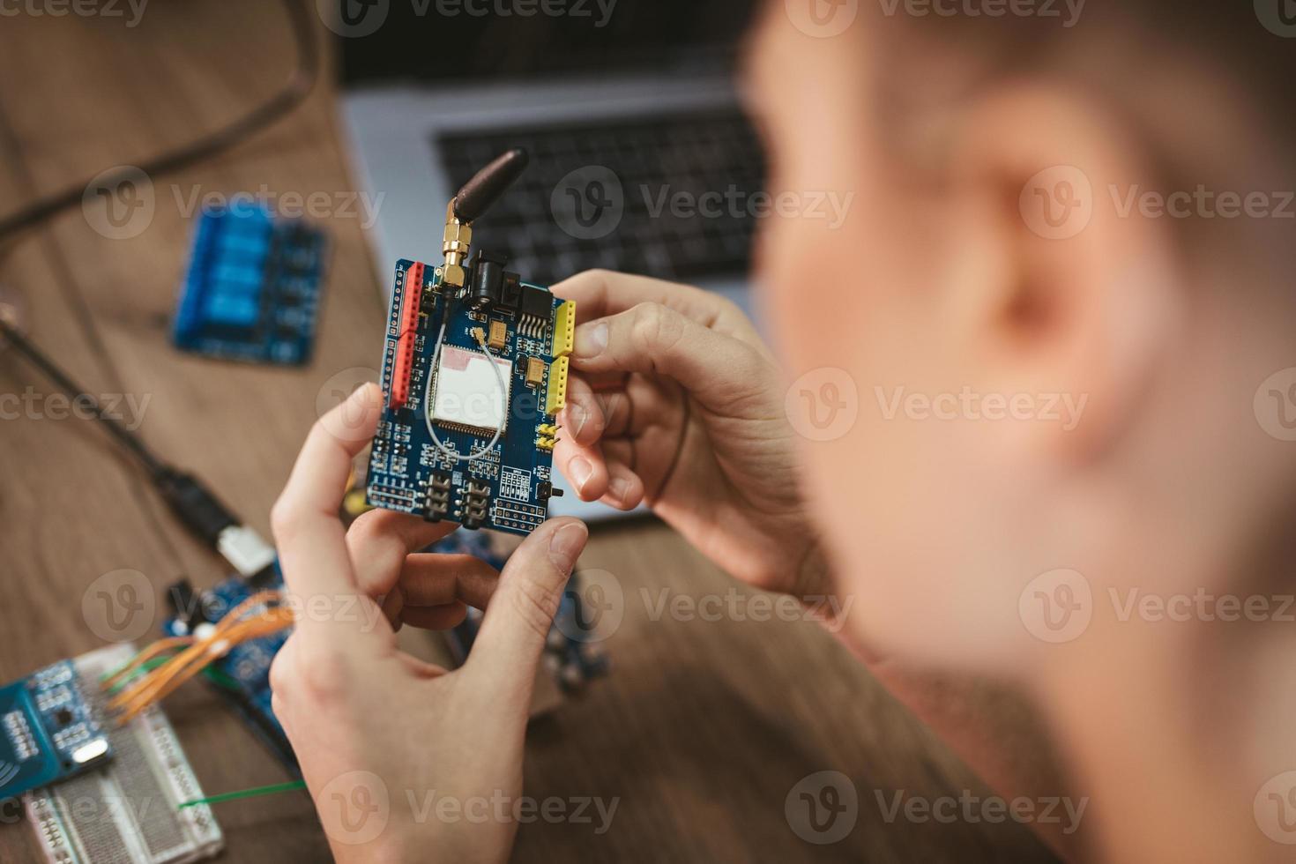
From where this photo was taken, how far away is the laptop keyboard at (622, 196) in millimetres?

580 millimetres.

